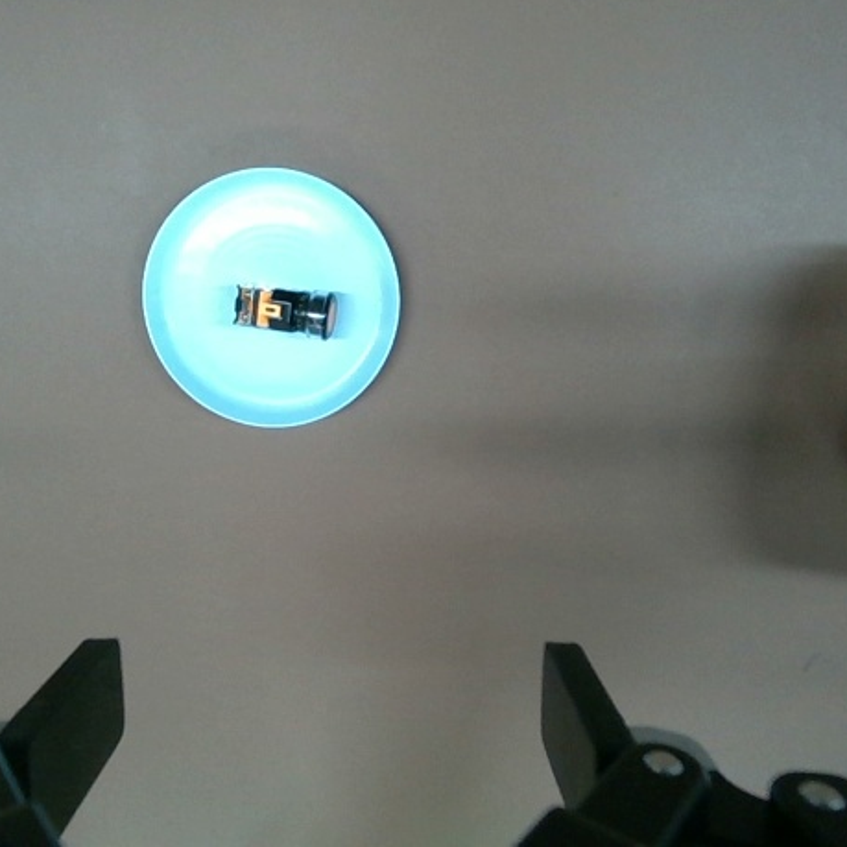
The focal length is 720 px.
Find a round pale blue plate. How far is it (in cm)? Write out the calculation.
Pixel: (262, 227)
Edge pixels: (178, 204), (362, 388)
Size in the image = √((362 − 178)² + (388 − 204)²) = 260 px
Actual size ≈ 18.5 cm
Depth = focal length × actual size / size in the image = 720 × 18.5 / 260 = 51.2 cm
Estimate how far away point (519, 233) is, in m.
0.520
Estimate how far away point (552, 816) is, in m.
0.087
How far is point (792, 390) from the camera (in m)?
0.543
